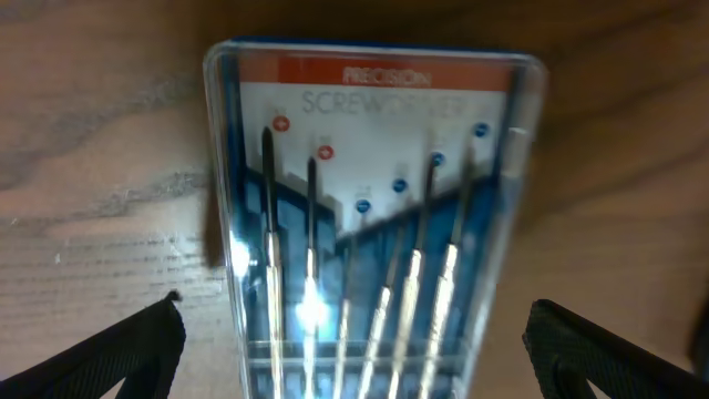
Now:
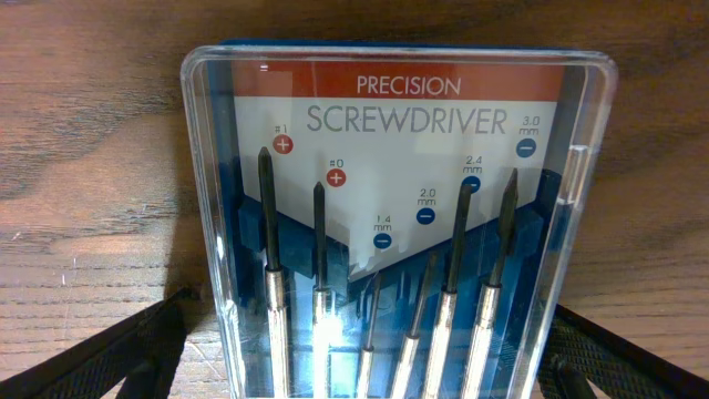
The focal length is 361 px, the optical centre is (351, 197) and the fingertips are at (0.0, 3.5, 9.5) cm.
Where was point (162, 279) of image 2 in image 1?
[146, 255]
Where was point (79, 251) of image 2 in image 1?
[71, 233]
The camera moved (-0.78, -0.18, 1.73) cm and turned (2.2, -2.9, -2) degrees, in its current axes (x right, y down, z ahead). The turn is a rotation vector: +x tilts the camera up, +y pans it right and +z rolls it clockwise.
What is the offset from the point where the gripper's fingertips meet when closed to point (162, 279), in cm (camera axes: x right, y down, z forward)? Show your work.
Same point in image 1: (146, 255)
Lens distortion: small
With the camera's turn undone = (146, 255) rotated by (-2.2, 2.9, 2) degrees = (166, 261)
Parallax in y = 261 − 279 = -18 px
Pixels from centre = 261 − 197 = 64 px
Depth = (focal length × move down − pixels from centre × move ahead) ÷ parallax = (361 × (-0.18) − 64 × 1.73) ÷ (-18) = (-64.98 − 110.72) ÷ (-18) = -175.7 ÷ (-18) = 9.8 cm
Right of the camera = (x − centre x) × depth ÷ focal length = (162 − 351) × 9.8 ÷ 361 = -5.1 cm
Down from the camera = (y − centre y) × depth ÷ focal length = (279 − 197) × 9.8 ÷ 361 = 2.2 cm
Offset = (right, down, depth) − fingertips = (-5.1, 2.2, 9.8) − (0.0, 3.5, 9.5) = (-5.1, -1.3, 0.3) cm
Is that point where the fingertips would close? no
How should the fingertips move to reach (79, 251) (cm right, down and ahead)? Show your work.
Same point in image 1: (71, 233)
Lens distortion: small
With the camera's turn undone = (71, 233) rotated by (-2.2, 2.9, 2) degrees = (97, 236)
Parallax in x = 97 − 79 = 18 px
Pixels from centre = 97 − 351 = -254 px
Depth = (focal length × move right − pixels from centre × move ahead) ÷ parallax = (361 × (-0.78) − (-254) × 1.73) ÷ 18 = (-281.58 − (-439.42)) ÷ 18 = 157.84 ÷ 18 = 8.8 cm
Right of the camera = (x − centre x) × depth ÷ focal length = (79 − 351) × 8.8 ÷ 361 = -6.6 cm
Down from the camera = (y − centre y) × depth ÷ focal length = (251 − 197) × 8.8 ÷ 361 = 1.3 cm
Offset = (right, down, depth) − fingertips = (-6.6, 1.3, 8.8) − (0.0, 3.5, 9.5) = (-6.6, -2.2, -0.7) cm
Is that point where the fingertips would close? no
